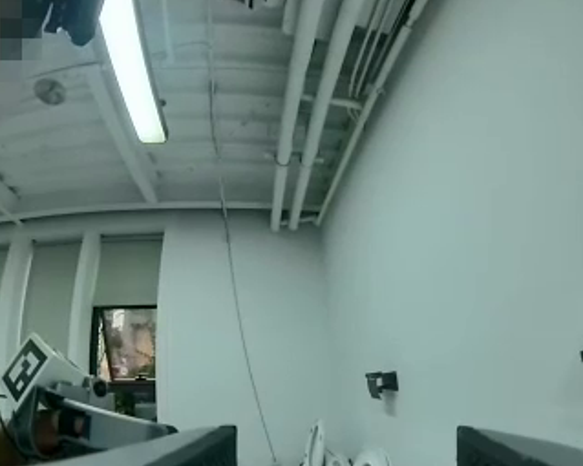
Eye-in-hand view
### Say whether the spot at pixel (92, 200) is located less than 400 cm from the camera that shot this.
yes

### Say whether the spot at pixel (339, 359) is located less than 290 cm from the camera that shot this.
yes

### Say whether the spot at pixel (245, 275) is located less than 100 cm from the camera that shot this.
no

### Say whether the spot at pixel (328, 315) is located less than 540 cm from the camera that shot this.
yes

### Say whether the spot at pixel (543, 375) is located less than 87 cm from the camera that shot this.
yes

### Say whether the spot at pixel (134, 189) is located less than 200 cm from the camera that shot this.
no

